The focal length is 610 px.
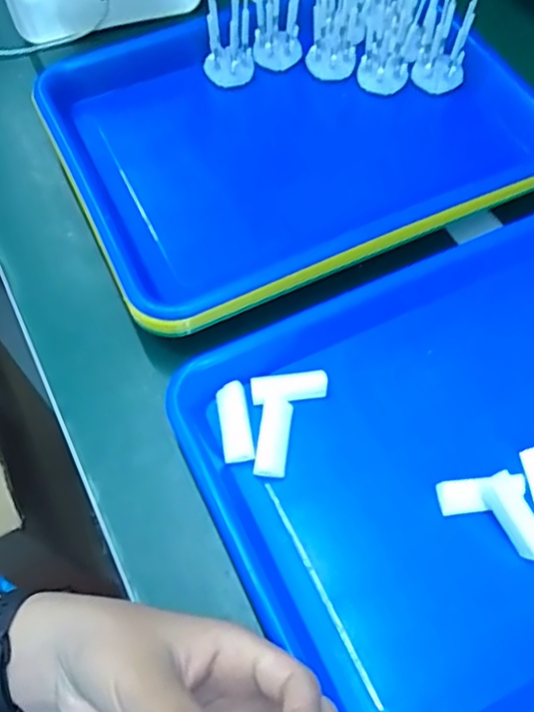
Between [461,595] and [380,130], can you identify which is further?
[380,130]

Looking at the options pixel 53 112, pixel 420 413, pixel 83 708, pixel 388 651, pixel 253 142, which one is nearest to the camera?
pixel 83 708

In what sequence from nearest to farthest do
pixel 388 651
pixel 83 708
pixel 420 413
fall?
pixel 83 708, pixel 388 651, pixel 420 413

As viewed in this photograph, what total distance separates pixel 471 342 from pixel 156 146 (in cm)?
30.7

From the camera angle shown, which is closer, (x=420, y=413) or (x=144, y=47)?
(x=420, y=413)

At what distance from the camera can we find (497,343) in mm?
398

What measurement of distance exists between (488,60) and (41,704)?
1.689 ft

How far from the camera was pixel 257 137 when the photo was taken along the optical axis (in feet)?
1.733

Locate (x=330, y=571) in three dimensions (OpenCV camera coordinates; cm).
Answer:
(3.5, 11.8, 33.5)

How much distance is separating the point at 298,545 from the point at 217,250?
342mm

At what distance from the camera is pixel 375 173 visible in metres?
0.543

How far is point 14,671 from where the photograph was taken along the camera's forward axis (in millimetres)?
282

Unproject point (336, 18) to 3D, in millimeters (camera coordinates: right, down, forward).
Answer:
(54, -261, 474)

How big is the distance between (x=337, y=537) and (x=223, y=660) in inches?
4.28

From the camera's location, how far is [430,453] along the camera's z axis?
0.372m

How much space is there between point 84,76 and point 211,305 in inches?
9.26

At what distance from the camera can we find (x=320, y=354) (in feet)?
1.284

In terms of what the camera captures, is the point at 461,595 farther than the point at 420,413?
No

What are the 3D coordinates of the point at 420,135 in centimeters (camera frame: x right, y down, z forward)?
(13.0, -18.6, 51.8)

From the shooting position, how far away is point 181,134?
0.518 meters

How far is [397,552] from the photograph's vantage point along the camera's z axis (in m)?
0.345

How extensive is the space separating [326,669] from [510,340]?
0.230m

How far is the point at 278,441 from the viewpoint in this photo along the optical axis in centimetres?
36.2
